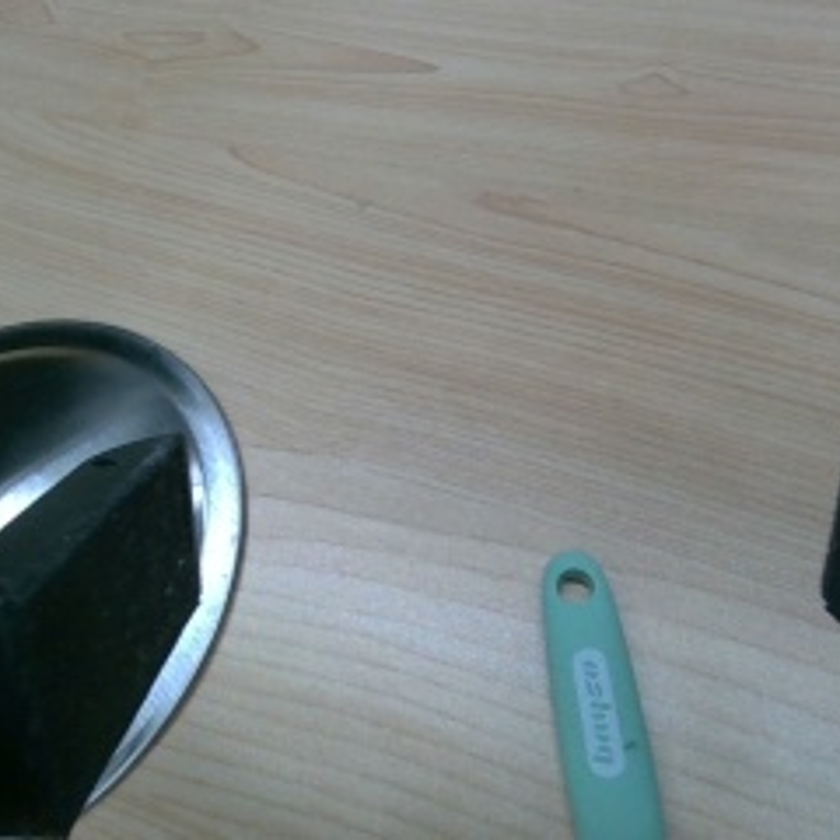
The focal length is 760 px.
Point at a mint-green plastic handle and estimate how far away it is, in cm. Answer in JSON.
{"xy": [603, 712], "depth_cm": 15.2}
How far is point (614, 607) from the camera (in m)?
0.165
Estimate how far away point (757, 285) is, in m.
0.202
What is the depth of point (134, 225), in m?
0.247
